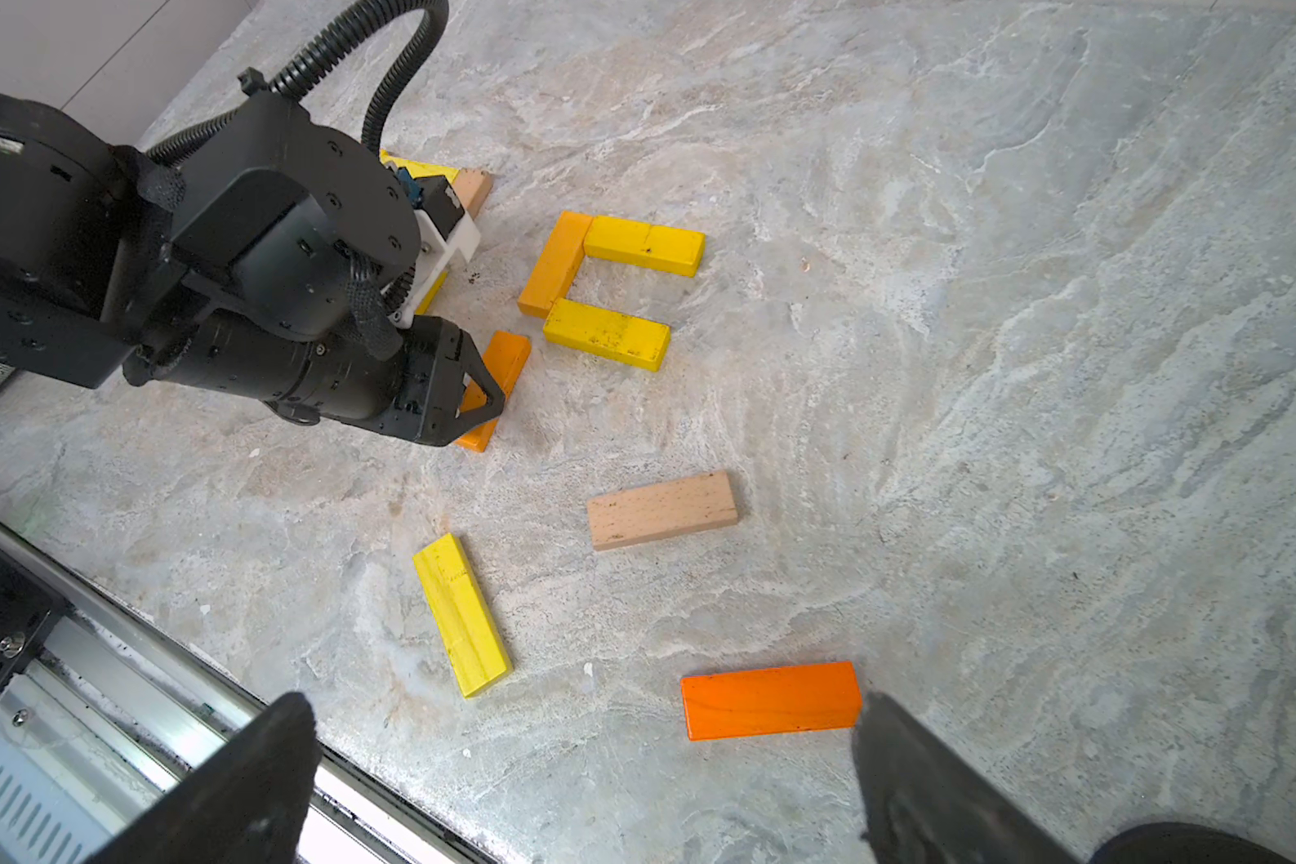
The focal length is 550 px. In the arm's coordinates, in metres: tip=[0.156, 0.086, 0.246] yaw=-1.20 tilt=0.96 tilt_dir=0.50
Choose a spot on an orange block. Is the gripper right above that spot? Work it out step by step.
Orange block: pixel (786, 698)
Going straight down, the gripper lands at: (657, 718)
Offset right in the picture ≈ 0.068 m
Offset up in the picture ≈ 0.009 m
Picture right, in the arm's axes = (cos(yaw), sin(yaw)) = (cos(-1.20), sin(-1.20)) = (0.362, -0.932)
Picture up, in the arm's axes = (-sin(yaw), cos(yaw)) = (0.932, 0.362)
Move = offset right * picture right + offset up * picture up = 0.068 * (0.362, -0.932) + 0.009 * (0.932, 0.362) = (0.033, -0.060) m
Target = tip + move = (0.156, 0.086) + (0.033, -0.060) = (0.189, 0.026) m
Length of the move = sqrt(0.033^2 + (-0.060)^2) = 0.068 m
Lined up (within 0.02 m)? 0.068 >= 0.02, so no
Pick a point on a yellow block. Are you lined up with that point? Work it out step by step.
Yellow block: pixel (476, 651)
Going straight down, the gripper lands at: (657, 718)
Offset right in the picture ≈ -0.104 m
Offset up in the picture ≈ 0.032 m
Picture right, in the arm's axes = (cos(yaw), sin(yaw)) = (cos(-1.20), sin(-1.20)) = (0.362, -0.932)
Picture up, in the arm's axes = (-sin(yaw), cos(yaw)) = (0.932, 0.362)
Move = offset right * picture right + offset up * picture up = -0.104 * (0.362, -0.932) + 0.032 * (0.932, 0.362) = (-0.008, 0.109) m
Target = tip + move = (0.156, 0.086) + (-0.008, 0.109) = (0.148, 0.195) m
Length of the move = sqrt((-0.008)^2 + 0.109^2) = 0.109 m
Lined up (within 0.02 m)? 0.109 >= 0.02, so no
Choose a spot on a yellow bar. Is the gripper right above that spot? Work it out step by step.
Yellow bar: pixel (628, 242)
Going straight down, the gripper lands at: (657, 718)
Offset right in the picture ≈ -0.003 m
Offset up in the picture ≈ 0.304 m
Picture right, in the arm's axes = (cos(yaw), sin(yaw)) = (cos(-1.20), sin(-1.20)) = (0.362, -0.932)
Picture up, in the arm's axes = (-sin(yaw), cos(yaw)) = (0.932, 0.362)
Move = offset right * picture right + offset up * picture up = -0.003 * (0.362, -0.932) + 0.304 * (0.932, 0.362) = (0.282, 0.113) m
Target = tip + move = (0.156, 0.086) + (0.282, 0.113) = (0.438, 0.199) m
Length of the move = sqrt(0.282^2 + 0.113^2) = 0.304 m
Lined up (within 0.02 m)? 0.304 >= 0.02, so no
